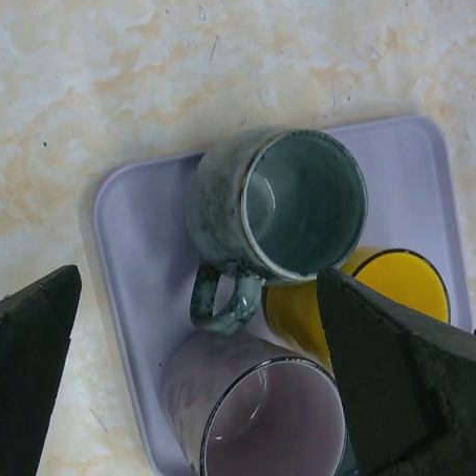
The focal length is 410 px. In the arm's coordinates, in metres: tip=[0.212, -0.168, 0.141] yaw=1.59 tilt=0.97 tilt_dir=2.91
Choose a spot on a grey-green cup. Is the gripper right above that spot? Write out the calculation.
Grey-green cup: at (278, 200)
Going straight down, the gripper lands at: (136, 264)
Gap right in the picture ≈ 0.094 m
Gap up in the picture ≈ 0.042 m
Picture right, in the arm's axes = (cos(yaw), sin(yaw)) = (cos(1.59), sin(1.59)) = (-0.019, 1.000)
Picture up, in the arm's axes = (-sin(yaw), cos(yaw)) = (-1.000, -0.019)
Move = gap right × picture right + gap up × picture up = 0.094 × (-0.019, 1.000) + 0.042 × (-1.000, -0.019) = (-0.044, 0.093) m
Goal = tip + move = (0.212, -0.168) + (-0.044, 0.093) = (0.168, -0.075) m
Length of the move = √((-0.044)² + 0.093²) = 0.103 m
Lined up (within 0.02 m)? 0.103 ≥ 0.02, so no
